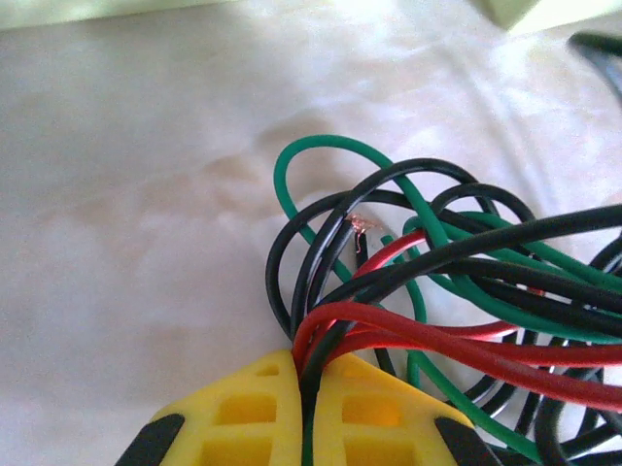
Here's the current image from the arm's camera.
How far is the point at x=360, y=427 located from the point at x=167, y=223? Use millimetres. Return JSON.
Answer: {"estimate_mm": 69}
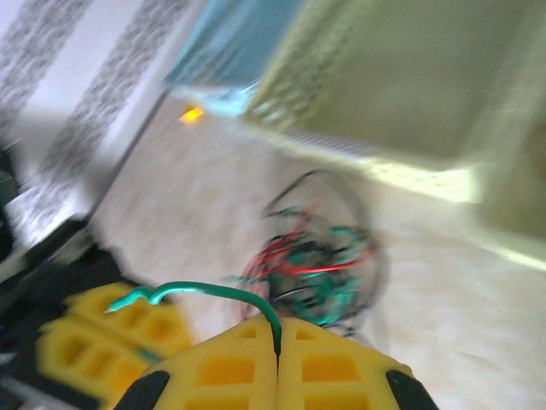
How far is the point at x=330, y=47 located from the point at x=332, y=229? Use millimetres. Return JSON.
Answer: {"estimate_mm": 200}
